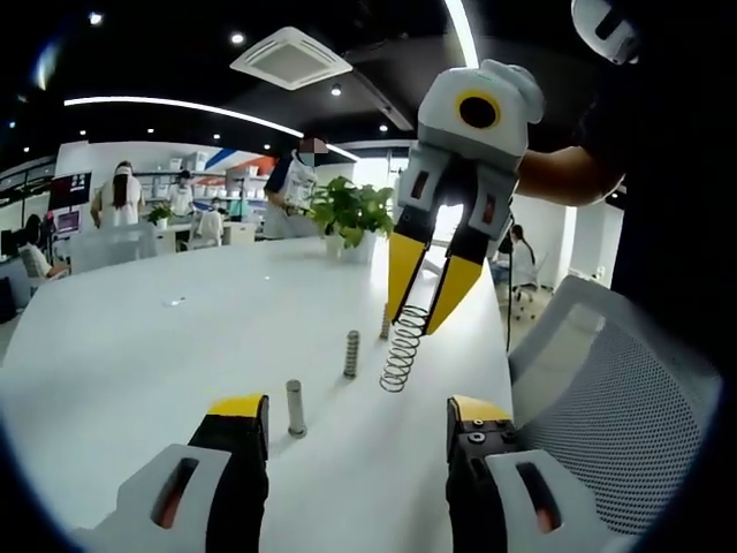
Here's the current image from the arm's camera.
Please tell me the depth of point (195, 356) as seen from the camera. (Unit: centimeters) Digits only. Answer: 25.2
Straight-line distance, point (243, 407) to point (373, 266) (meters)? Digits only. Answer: 0.817
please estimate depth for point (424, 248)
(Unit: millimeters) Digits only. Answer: 134
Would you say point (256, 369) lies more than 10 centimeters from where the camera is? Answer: yes
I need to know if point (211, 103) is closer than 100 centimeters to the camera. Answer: no
